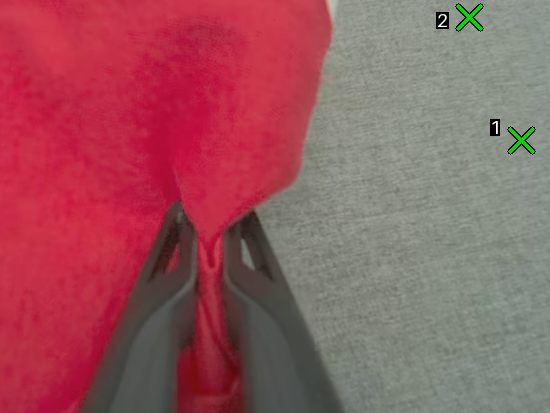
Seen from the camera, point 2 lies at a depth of 0.196m.
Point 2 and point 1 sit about 0.055m from each other.
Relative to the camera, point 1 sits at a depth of 0.180m.
